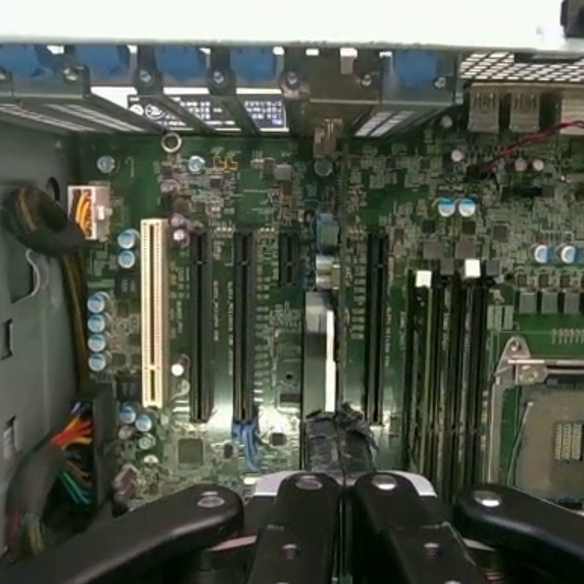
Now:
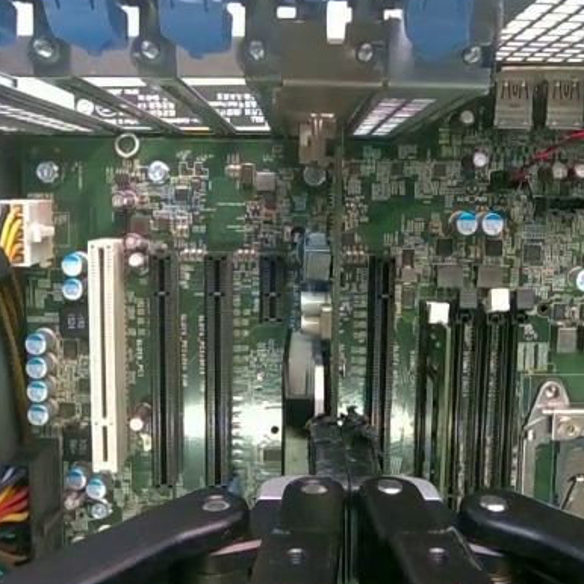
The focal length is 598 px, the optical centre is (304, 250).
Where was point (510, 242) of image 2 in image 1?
[482, 223]
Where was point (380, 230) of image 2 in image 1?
[376, 213]
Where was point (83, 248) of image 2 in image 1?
[136, 226]
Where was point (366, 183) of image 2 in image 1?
[365, 175]
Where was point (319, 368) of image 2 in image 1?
[330, 312]
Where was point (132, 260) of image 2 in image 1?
[176, 236]
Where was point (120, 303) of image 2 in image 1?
[165, 271]
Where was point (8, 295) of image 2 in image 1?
[74, 264]
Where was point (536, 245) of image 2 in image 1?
[503, 226]
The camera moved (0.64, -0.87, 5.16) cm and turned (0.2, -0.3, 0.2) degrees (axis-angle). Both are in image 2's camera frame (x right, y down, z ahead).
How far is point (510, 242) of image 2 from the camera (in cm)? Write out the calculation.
In image 1: (482, 223)
Lens distortion: small
With the camera's turn undone = (482, 223) rotated by (-0.2, 0.3, -0.2) degrees = (485, 224)
Parallax in x = 485 − 510 = -25 px
Pixels from centre = 485 − 304 = 181 px
Depth = (focal length × move right − pixels from centre × move ahead) ÷ parallax = (598 × 0.64 − 181 × 5.16) ÷ (-25) = (382.72 − 933.96) ÷ (-25) = -551.24 ÷ (-25) = 22.0 cm
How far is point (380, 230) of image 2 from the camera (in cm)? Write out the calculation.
In image 1: (376, 213)
Lens distortion: small
With the camera's turn undone = (376, 213) rotated by (-0.2, 0.3, -0.2) degrees = (379, 215)
Parallax in y = 215 − 230 = -15 px
Pixels from centre = 215 − 250 = -35 px
Depth = (focal length × move down − pixels from centre × move ahead) ÷ parallax = (598 × (-0.87) − (-35) × 5.16) ÷ (-15) = (-520.26 − (-180.6)) ÷ (-15) = -339.66 ÷ (-15) = 22.6 cm
